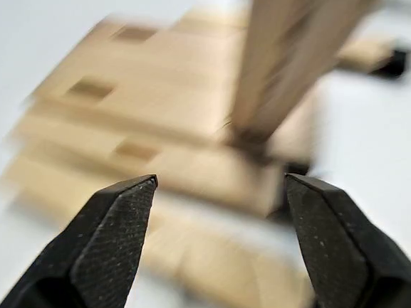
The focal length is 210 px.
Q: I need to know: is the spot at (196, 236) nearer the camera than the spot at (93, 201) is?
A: no
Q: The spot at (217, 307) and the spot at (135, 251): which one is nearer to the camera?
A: The spot at (135, 251) is closer.
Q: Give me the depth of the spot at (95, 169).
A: It's roughly 15.8 centimetres from the lens.
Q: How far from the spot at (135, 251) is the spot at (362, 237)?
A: Around 7.3 centimetres.
